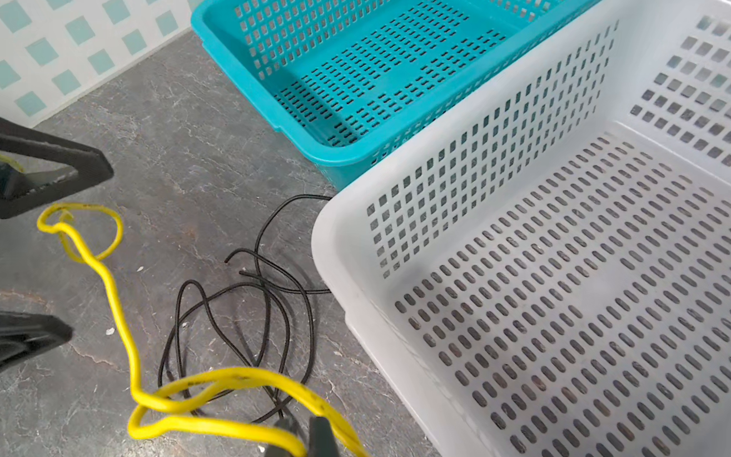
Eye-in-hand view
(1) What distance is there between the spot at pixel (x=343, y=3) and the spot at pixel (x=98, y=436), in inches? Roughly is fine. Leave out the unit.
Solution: 19
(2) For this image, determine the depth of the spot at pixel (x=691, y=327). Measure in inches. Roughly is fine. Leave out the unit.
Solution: 12
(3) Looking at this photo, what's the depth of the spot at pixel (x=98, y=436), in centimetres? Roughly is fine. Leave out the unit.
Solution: 26
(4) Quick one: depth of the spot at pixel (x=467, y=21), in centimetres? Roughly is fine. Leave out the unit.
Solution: 48
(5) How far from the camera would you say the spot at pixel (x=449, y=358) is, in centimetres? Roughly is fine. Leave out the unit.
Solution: 29
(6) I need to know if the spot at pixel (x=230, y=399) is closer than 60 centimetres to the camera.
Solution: yep
